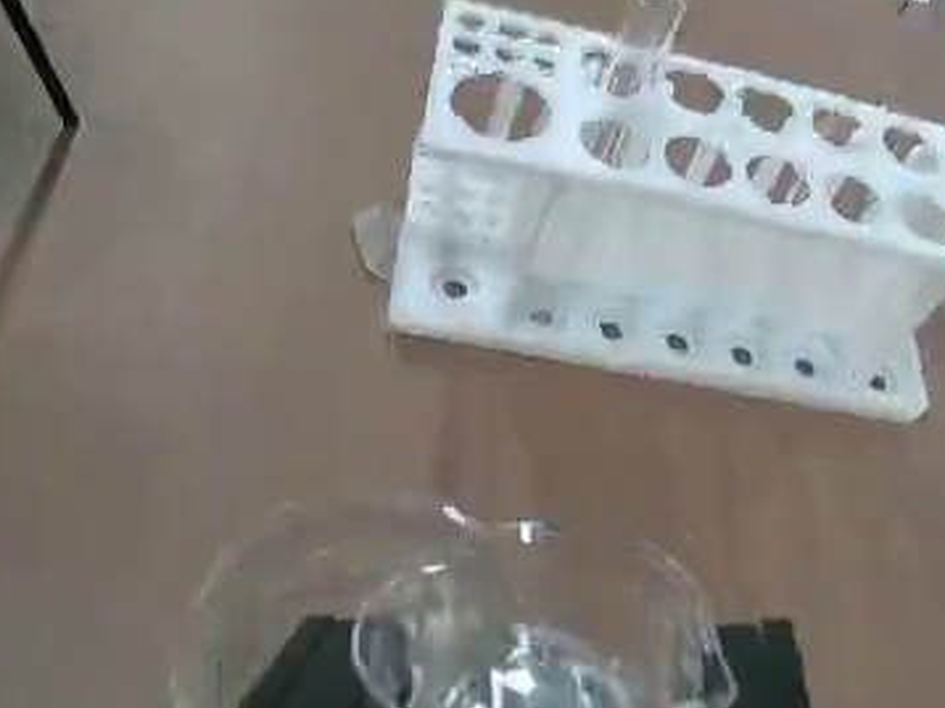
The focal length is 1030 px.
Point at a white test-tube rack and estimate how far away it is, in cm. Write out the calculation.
Location: (711, 254)
Opposite edges: (702, 384), (767, 77)
Span in the image = √((767 - 702)² + (384 - 77)²) = 314 px
Actual span ≈ 11.8 cm
Distance = focal length · actual span / span in the image = 1030 · 11.8 / 314 = 38.7 cm
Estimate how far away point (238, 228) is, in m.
0.379
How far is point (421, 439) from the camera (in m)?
0.353
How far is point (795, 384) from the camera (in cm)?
40.8
